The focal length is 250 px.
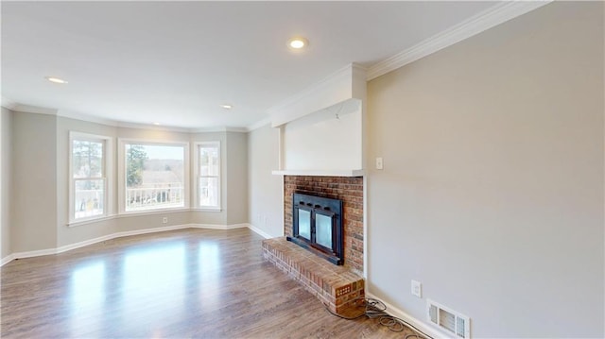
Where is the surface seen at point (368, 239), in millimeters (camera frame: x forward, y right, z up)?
(2600, 672, -716)

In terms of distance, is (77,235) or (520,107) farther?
(77,235)

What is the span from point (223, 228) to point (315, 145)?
3464 mm

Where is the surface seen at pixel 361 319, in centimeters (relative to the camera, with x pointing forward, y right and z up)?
(231, 54, -137)

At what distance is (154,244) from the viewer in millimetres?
4648

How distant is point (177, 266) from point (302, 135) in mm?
2569

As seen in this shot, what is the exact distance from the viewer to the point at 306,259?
3172 mm

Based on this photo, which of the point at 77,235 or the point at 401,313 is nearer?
the point at 401,313

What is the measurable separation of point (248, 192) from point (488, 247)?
16.3 ft

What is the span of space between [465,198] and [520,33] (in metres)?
1.10

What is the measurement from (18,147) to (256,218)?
3.98m

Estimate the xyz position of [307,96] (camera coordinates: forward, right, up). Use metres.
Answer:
(3.18, 0.07, 0.91)

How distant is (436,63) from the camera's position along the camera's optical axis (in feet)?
6.63

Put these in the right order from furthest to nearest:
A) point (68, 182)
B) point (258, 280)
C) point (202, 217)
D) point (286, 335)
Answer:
point (202, 217), point (68, 182), point (258, 280), point (286, 335)

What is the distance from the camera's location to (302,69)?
2.50 metres

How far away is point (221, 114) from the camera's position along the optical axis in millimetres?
4473

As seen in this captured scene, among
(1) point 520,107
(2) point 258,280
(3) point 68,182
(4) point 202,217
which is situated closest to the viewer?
(1) point 520,107

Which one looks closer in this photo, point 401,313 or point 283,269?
point 401,313

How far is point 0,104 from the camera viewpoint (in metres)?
3.48

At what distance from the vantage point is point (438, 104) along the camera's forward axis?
2006mm

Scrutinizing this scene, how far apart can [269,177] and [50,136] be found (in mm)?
3567

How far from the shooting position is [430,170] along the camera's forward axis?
2.06 metres

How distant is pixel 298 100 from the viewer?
3.38 metres
